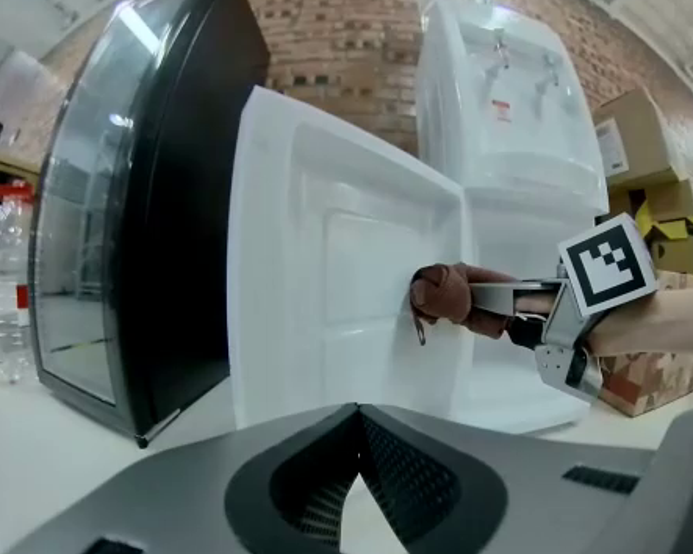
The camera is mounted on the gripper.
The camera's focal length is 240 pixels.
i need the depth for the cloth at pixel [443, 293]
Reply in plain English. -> It's roughly 24.9 centimetres from the lens.
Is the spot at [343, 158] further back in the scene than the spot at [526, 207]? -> No
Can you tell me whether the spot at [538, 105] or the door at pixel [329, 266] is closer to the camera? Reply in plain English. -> The door at pixel [329, 266] is closer to the camera.
